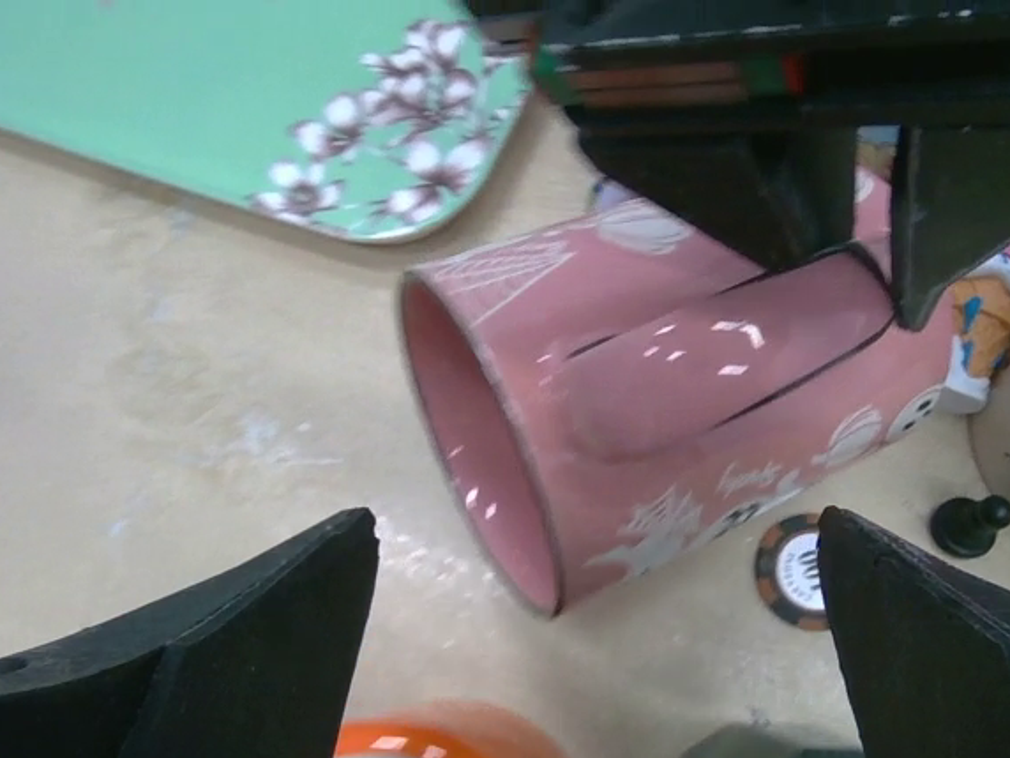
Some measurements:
Toward the green tray located at (320, 110), the black pawn must move in the image in this vertical direction: up.
For the green tray located at (320, 110) to get to the black pawn, it must be dragged across the image to the right.
